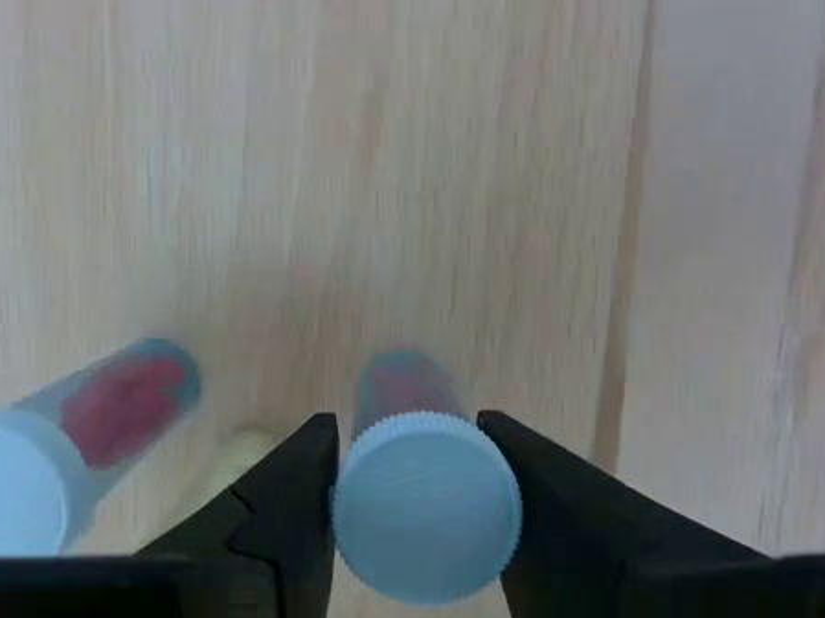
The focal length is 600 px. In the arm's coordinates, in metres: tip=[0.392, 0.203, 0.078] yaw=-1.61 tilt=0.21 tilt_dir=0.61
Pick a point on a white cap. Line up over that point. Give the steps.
White cap: at (364, 525)
Spot straight below the gripper: (406, 440)
Error right in the picture: about -0.004 m
Error up in the picture: about 0.001 m
Picture right, in the arm's axes = (cos(yaw), sin(yaw)) = (cos(-1.61), sin(-1.61)) = (-0.039, -0.999)
Picture up, in the arm's axes = (-sin(yaw), cos(yaw)) = (0.999, -0.039)
Move = error right * picture right + error up * picture up = -0.004 * (-0.039, -0.999) + 0.001 * (0.999, -0.039) = (0.001, 0.004) m
Target = tip + move = (0.392, 0.203) + (0.001, 0.004) = (0.393, 0.207) m
Length of the move = sqrt(0.001^2 + 0.004^2) = 0.004 m
Lined up before the move (within 0.02 m)? 0.004 < 0.02, so yes
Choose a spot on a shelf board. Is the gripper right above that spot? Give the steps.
Shelf board: at (493, 184)
Spot straight below the gripper: (406, 440)
Error right in the picture: about 0.017 m
Error up in the picture: about 0.048 m
Picture right, in the arm's axes = (cos(yaw), sin(yaw)) = (cos(-1.61), sin(-1.61)) = (-0.039, -0.999)
Picture up, in the arm's axes = (-sin(yaw), cos(yaw)) = (0.999, -0.039)
Move = error right * picture right + error up * picture up = 0.017 * (-0.039, -0.999) + 0.048 * (0.999, -0.039) = (0.047, -0.019) m
Target = tip + move = (0.392, 0.203) + (0.047, -0.019) = (0.439, 0.184) m
Length of the move = sqrt(0.047^2 + (-0.019)^2) = 0.051 m
Lined up (within 0.02 m)? 0.051 >= 0.02, so no
